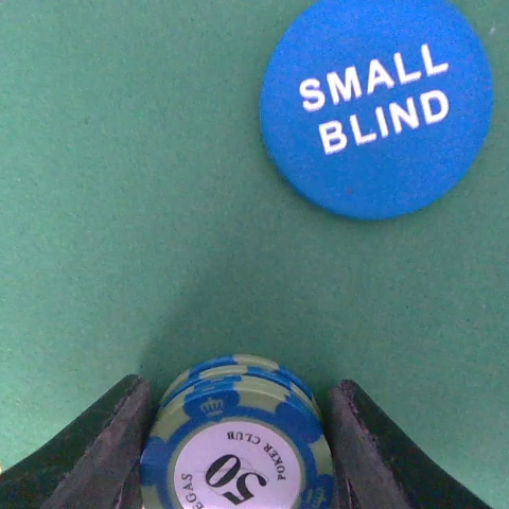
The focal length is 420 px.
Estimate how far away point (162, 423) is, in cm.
8.1
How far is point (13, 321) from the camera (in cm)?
9.7
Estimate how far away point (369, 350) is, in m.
0.096
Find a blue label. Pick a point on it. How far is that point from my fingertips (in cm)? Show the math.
Where the fingertips would meet: pixel (241, 401), depth ≈ 9.5 cm
Blue label: pixel (376, 100), depth ≈ 8.7 cm
Forward = object depth − fingertip depth = 8.7 − 9.5 = -0.8 cm
Right of the fingertips ≈ 2.8 cm
Down from the fingertips ≈ -6.6 cm
Total distance = √(forward² + right² + down²) = √((-0.8)² + 2.8² + (-6.6)²) = 7.2 cm
